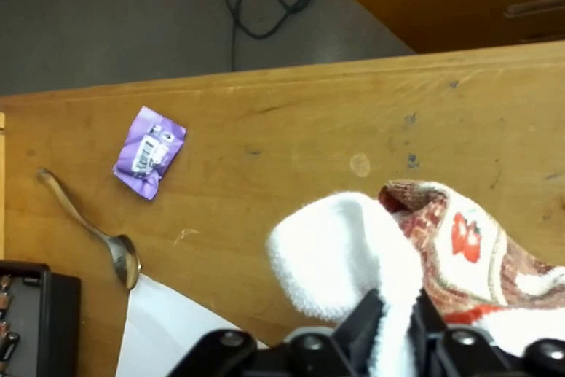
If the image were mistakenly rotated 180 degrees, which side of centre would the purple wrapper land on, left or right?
right
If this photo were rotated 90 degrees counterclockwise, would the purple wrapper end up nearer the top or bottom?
bottom
